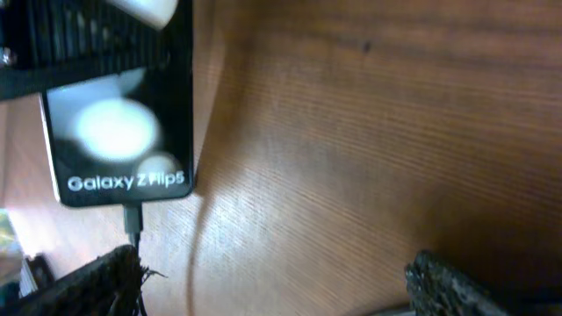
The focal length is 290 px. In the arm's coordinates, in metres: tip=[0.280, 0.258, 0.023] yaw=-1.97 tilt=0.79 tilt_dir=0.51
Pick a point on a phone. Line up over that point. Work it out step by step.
Phone: at (118, 117)
Going straight down, the gripper lands at: (331, 239)
Gap right in the picture: about -0.096 m
Gap up in the picture: about 0.056 m
Picture right, in the arm's axes = (cos(yaw), sin(yaw)) = (cos(-1.97), sin(-1.97)) = (-0.389, -0.921)
Picture up, in the arm's axes = (-sin(yaw), cos(yaw)) = (0.921, -0.389)
Move = gap right * picture right + gap up * picture up = -0.096 * (-0.389, -0.921) + 0.056 * (0.921, -0.389) = (0.089, 0.067) m
Goal = tip + move = (0.280, 0.258) + (0.089, 0.067) = (0.369, 0.325) m
Length of the move = sqrt(0.089^2 + 0.067^2) = 0.111 m
Lined up before the move (within 0.02 m)? 0.111 >= 0.02, so no
